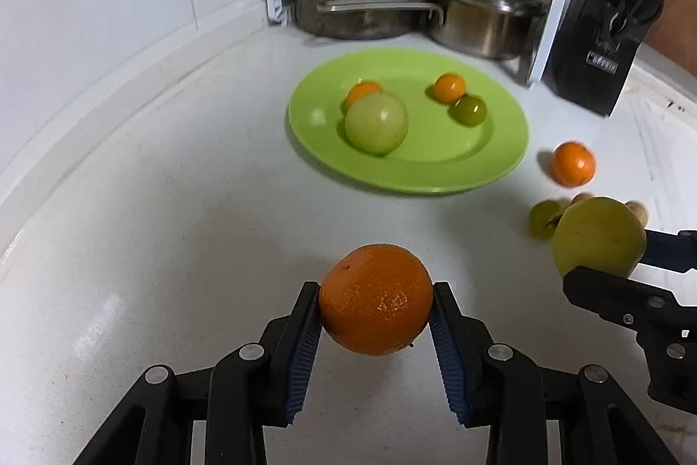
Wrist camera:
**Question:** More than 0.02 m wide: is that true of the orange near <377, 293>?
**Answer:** yes

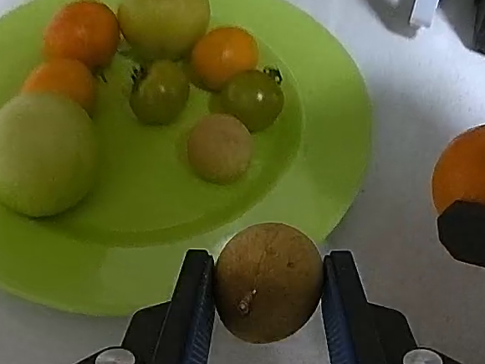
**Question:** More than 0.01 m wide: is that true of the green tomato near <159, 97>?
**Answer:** yes

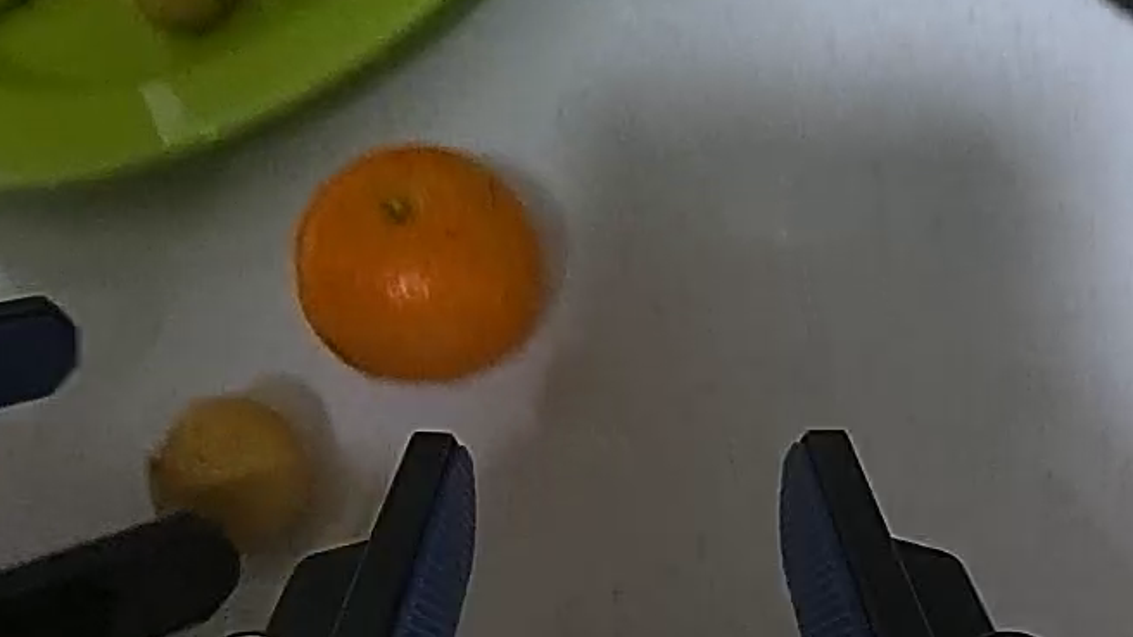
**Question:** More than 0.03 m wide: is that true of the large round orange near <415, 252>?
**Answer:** yes

